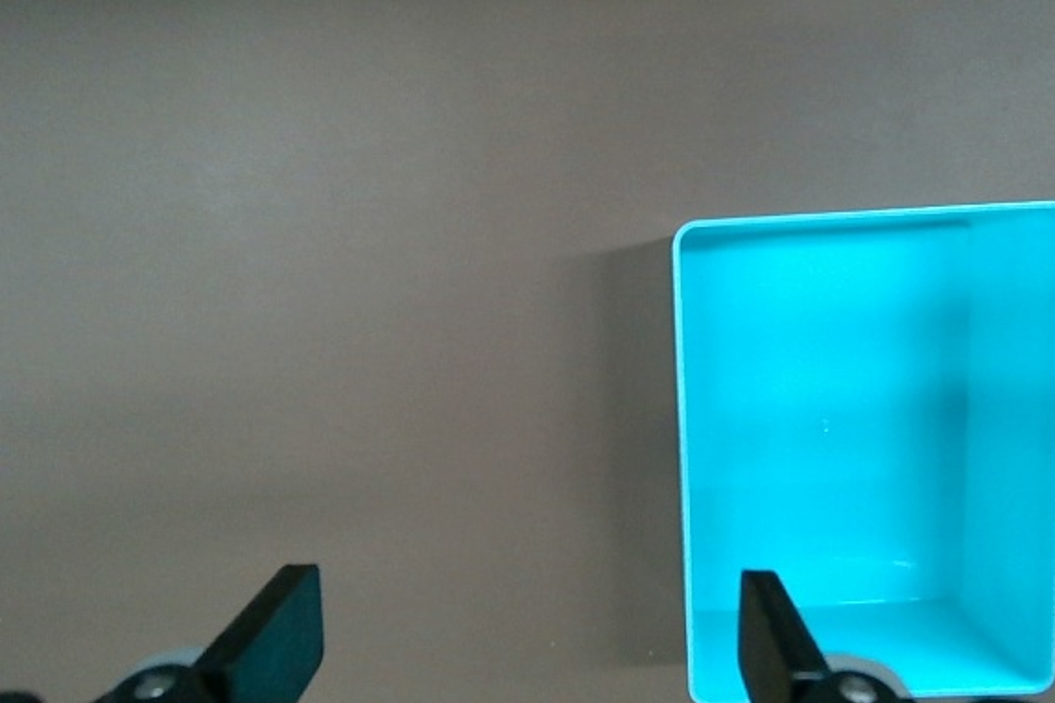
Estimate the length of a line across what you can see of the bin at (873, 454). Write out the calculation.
True size ~ 32.2 cm
Edge pixels: (873, 211), (890, 670)
Apparent size = sqrt((890 - 873)**2 + (670 - 211)**2) = 459 px
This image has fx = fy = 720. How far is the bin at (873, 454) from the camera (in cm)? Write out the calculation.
Depth = focal length * true size / apparent size = 720 * 32.2 / 459 = 50.5 cm
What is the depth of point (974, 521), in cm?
53.4
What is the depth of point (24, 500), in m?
0.562
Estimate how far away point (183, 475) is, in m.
0.557
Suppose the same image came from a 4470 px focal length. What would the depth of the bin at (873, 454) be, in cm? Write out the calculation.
Depth = focal length * true size / apparent size = 4470 * 32.2 / 459 = 313.6 cm
